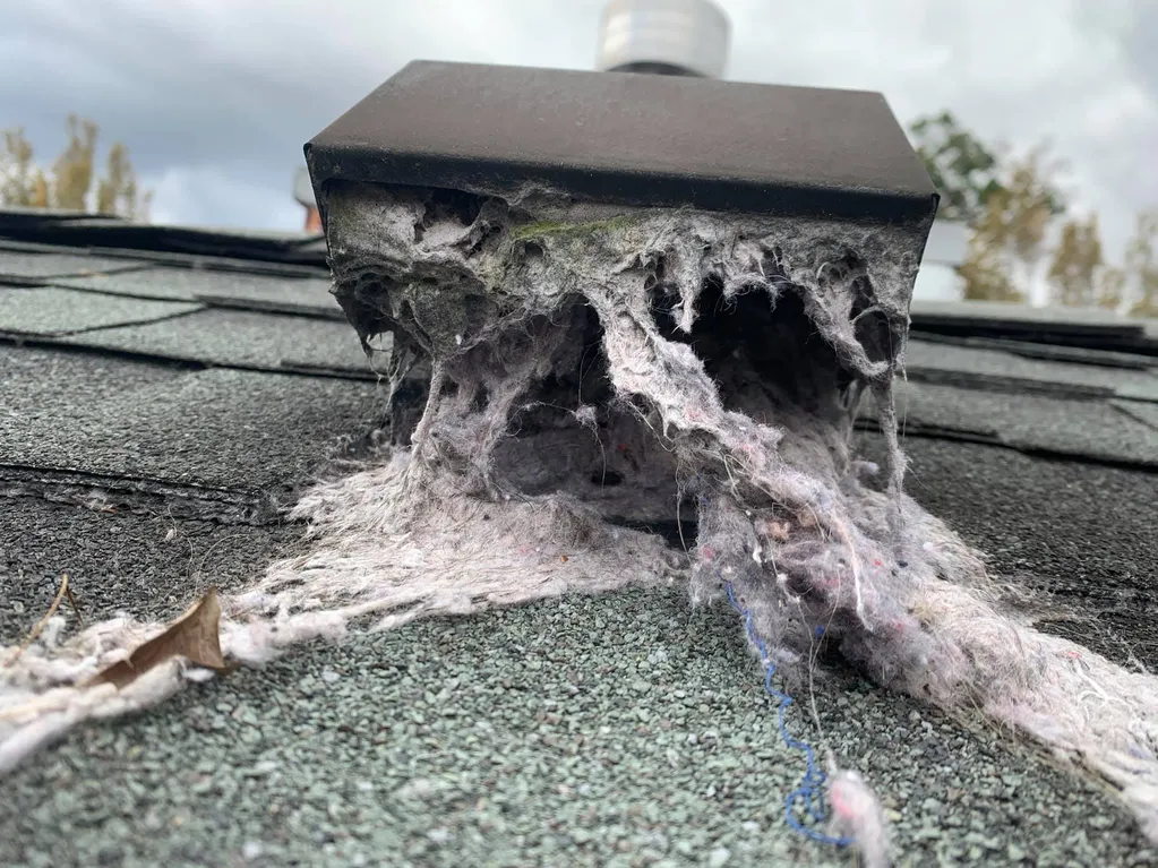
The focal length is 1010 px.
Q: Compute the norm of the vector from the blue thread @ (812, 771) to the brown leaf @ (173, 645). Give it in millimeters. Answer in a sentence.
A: I'd say 201mm.
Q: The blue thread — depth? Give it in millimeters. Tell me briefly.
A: Looks like 310mm.
